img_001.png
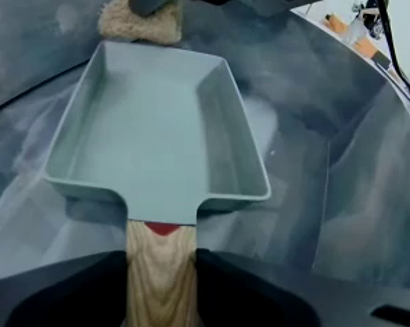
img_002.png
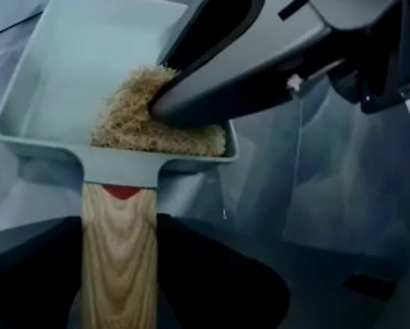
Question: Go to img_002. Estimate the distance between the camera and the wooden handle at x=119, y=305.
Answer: about 3.3 inches

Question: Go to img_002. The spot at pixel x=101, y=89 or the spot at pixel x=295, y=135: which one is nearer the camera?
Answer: the spot at pixel x=101, y=89

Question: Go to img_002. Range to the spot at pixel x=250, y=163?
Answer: about 8.6 inches

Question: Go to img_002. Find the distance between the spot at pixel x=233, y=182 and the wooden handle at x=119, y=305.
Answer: about 5.3 inches

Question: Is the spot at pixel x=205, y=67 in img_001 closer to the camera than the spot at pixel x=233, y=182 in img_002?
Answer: no

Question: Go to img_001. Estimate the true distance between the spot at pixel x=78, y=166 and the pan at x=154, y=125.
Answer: about 3.5 inches

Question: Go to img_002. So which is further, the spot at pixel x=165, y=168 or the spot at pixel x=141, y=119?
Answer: the spot at pixel x=165, y=168

